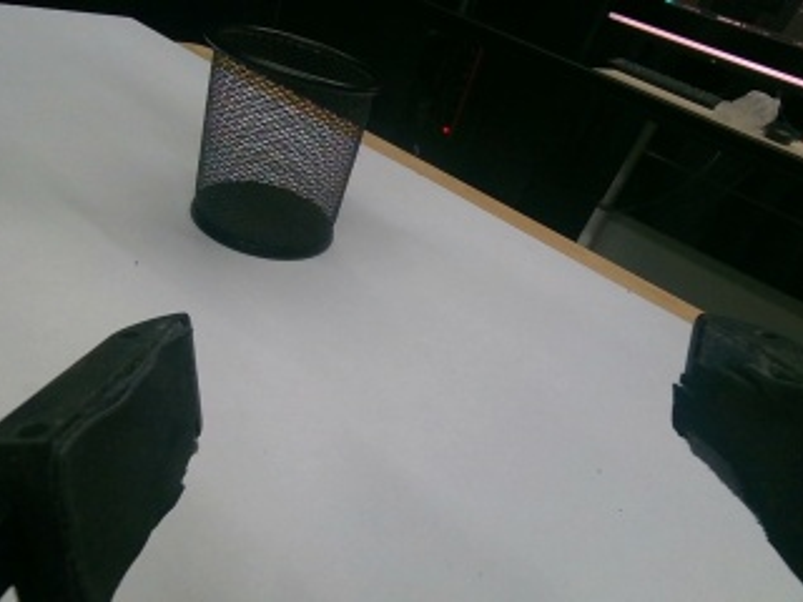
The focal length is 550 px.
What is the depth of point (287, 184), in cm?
27.4
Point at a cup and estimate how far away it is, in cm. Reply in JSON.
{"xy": [277, 144], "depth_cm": 26.0}
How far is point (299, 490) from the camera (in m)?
0.182
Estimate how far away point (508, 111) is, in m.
1.757
